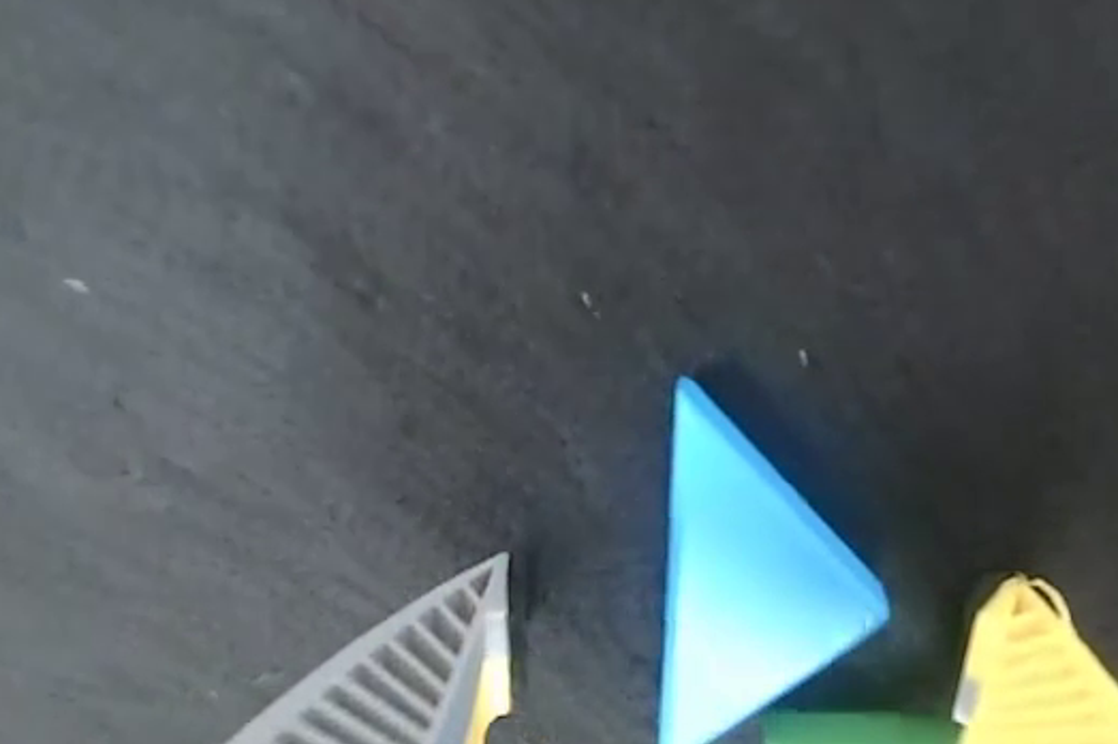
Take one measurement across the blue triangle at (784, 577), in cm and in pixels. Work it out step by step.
Physical size ≈ 2.2 cm
Endpoints: (664, 572), (880, 582)
Size in the image = √((880 − 664)² + (582 − 572)²) = 216 px
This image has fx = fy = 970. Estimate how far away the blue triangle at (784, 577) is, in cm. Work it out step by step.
Depth = focal length × physical size ÷ size in the image = 970 × 2.2 ÷ 216 = 9.9 cm
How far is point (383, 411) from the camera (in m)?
0.102
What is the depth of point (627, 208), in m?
0.091
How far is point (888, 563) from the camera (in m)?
0.101
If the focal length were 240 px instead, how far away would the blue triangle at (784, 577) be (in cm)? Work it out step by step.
Depth = focal length × physical size ÷ size in the image = 240 × 2.2 ÷ 216 = 2.4 cm
